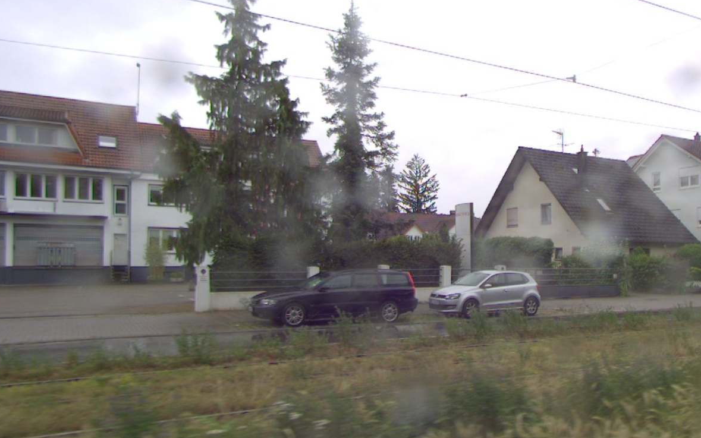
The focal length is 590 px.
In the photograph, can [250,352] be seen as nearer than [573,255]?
Yes

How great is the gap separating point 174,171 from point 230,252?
11.1ft

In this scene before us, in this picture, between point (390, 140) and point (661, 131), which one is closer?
point (390, 140)

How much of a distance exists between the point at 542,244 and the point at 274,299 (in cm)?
2096

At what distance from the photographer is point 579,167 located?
3668 cm

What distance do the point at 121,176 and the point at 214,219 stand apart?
85.9ft

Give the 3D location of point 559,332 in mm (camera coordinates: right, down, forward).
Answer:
(4305, 2247, 11550)

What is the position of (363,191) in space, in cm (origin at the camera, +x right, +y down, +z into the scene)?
(58, -104, 2344)

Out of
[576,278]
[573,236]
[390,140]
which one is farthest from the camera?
[573,236]

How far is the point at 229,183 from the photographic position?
2119cm

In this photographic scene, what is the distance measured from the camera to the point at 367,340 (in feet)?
35.2

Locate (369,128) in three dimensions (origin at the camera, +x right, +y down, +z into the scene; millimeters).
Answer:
(841, -3550, 24123)

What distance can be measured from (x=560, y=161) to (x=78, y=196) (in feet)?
105

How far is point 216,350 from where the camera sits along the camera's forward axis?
9.70m

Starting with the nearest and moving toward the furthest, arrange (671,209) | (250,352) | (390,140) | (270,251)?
(250,352)
(270,251)
(390,140)
(671,209)

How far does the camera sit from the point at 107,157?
1638 inches

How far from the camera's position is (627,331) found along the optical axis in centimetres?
1167

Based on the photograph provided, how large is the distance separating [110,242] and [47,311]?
84.1 ft

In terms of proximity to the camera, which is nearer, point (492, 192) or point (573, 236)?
point (573, 236)

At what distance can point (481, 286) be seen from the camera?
18.0 metres

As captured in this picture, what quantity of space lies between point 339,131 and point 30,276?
26026 millimetres

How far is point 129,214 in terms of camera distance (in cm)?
4241

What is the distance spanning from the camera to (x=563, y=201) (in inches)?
1341
